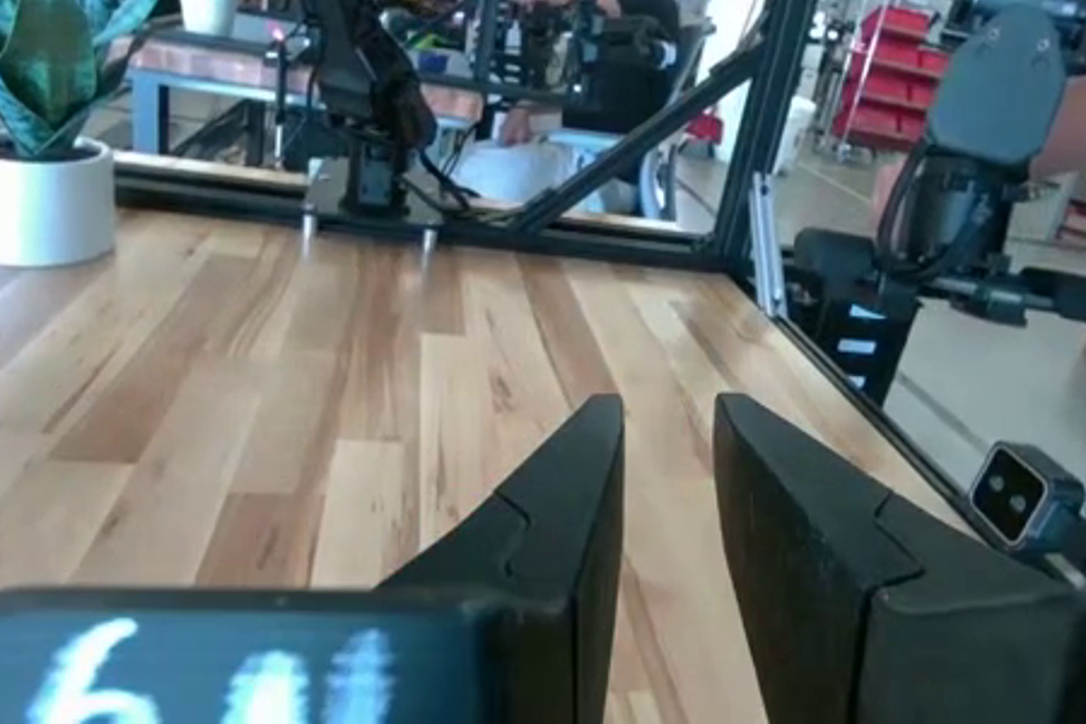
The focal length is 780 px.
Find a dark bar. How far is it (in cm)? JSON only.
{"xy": [549, 206], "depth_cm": 77.0}
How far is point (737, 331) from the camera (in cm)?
67.8
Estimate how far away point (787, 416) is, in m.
0.55
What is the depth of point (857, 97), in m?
4.11
